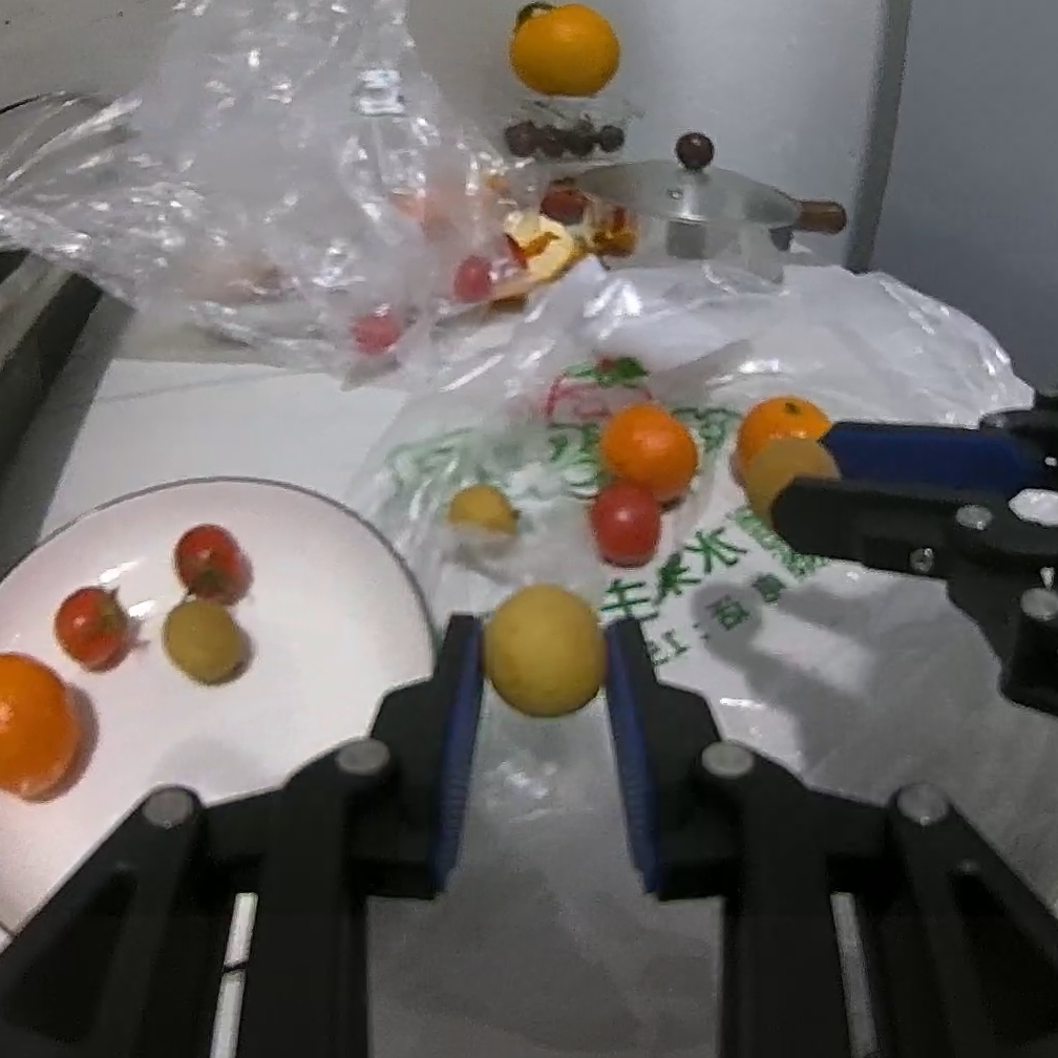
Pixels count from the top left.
For the part of the white plate seen at column 335, row 621 to be deleted by the crop, which half of the frame should be trimmed off, right or left? Answer: left
Suppose a leash fixed at the camera lets a toy go as far as the yellow-green fruit seen at column 545, row 654 at most. Could the toy get to the metal lid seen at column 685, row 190? Answer: no
